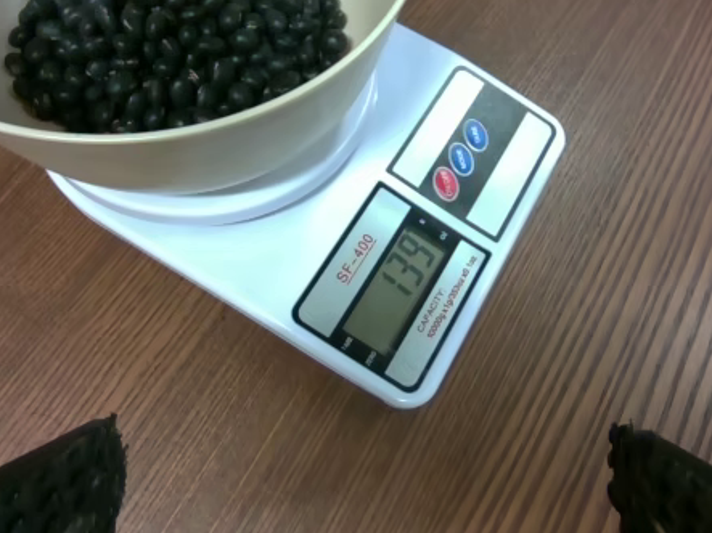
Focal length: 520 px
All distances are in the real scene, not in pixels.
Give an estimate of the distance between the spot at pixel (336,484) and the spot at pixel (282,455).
About 24 mm.
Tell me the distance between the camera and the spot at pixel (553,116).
About 260 mm.
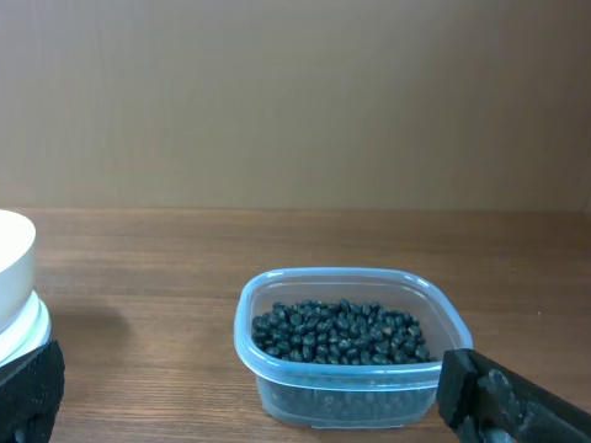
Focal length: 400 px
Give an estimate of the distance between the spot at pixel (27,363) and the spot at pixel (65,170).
About 601 mm.
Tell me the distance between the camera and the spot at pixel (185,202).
About 622 mm.
